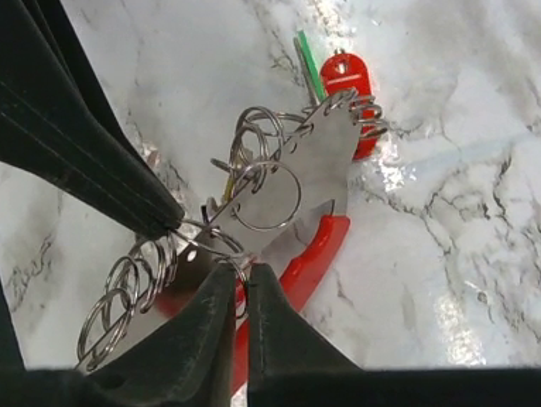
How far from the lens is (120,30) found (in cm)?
27.2

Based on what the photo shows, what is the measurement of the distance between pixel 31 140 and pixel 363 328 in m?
0.173

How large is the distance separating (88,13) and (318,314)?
0.607ft

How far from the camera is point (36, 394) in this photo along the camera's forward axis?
34 millimetres

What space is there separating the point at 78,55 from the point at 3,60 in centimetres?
4.9

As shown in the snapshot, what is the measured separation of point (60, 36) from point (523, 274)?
0.665 feet

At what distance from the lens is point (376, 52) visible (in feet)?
0.832

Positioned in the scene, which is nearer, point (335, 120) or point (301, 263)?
point (335, 120)

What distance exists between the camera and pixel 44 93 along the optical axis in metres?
0.113

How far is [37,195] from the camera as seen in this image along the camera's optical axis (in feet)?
0.892

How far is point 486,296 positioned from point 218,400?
17.1 centimetres

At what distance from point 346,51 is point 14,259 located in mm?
189

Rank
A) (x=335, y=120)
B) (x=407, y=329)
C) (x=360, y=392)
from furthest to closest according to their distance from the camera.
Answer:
(x=407, y=329), (x=335, y=120), (x=360, y=392)

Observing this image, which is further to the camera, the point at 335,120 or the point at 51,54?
the point at 335,120

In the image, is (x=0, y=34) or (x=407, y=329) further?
(x=407, y=329)

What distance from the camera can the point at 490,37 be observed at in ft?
0.810

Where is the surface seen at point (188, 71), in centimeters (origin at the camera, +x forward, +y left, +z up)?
(26.5, 3.9, 6.3)

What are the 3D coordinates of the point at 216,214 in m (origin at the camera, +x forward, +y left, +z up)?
(0.160, 0.016, -0.003)

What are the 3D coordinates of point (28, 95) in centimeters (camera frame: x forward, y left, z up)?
(11.1, 4.9, 2.2)

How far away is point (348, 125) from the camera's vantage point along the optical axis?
194 mm

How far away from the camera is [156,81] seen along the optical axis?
267 mm

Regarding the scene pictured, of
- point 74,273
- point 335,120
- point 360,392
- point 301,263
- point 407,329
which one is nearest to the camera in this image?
point 360,392

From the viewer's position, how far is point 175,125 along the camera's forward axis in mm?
265
